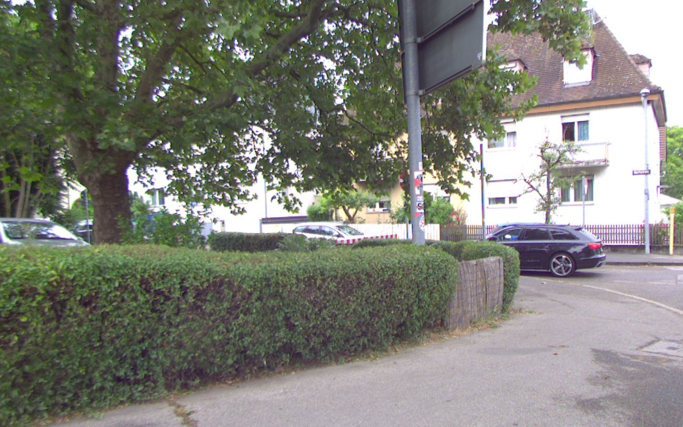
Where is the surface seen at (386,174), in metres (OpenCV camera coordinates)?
(0.91, -0.74, 10.74)

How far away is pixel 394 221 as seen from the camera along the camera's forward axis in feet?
87.8

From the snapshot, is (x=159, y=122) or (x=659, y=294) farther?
(x=659, y=294)

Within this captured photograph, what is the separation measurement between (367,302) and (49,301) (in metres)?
2.69

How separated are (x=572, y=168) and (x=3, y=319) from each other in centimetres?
2606

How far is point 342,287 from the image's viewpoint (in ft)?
16.4

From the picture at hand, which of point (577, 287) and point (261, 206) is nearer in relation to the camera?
point (577, 287)

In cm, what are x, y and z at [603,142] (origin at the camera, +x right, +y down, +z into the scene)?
(1194, -309, 2401)

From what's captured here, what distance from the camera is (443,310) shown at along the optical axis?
6580mm

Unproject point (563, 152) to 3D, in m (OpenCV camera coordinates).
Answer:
(9.50, -2.53, 22.62)

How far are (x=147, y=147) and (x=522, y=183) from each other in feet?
74.2

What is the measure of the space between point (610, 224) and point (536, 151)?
489 cm

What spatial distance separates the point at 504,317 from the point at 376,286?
327cm

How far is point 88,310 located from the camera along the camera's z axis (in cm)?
368

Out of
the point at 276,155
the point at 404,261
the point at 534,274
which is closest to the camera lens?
the point at 404,261

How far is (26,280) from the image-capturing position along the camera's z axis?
3.46m

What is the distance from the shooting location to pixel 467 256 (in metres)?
8.05

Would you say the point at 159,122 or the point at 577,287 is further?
the point at 577,287

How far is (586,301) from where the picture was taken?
9.14 meters

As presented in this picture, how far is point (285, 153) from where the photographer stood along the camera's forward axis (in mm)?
8642

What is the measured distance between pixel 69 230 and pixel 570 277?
41.1 feet

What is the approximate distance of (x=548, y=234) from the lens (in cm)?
1517

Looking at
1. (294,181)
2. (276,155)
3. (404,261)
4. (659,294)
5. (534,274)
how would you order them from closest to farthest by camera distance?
(404,261)
(276,155)
(659,294)
(294,181)
(534,274)
